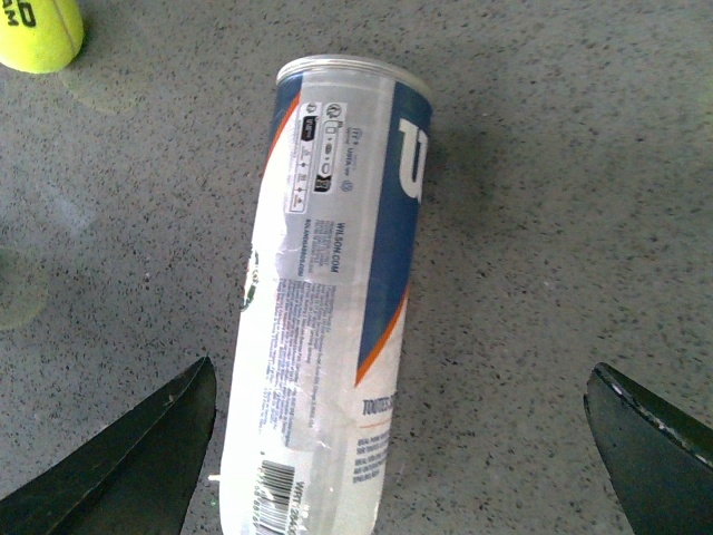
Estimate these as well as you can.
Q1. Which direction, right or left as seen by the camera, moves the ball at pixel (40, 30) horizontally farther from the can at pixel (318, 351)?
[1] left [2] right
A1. [1] left

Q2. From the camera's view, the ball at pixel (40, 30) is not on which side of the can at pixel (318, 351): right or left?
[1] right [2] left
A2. [1] right

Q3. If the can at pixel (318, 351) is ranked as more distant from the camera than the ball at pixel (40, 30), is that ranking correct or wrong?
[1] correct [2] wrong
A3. [2] wrong

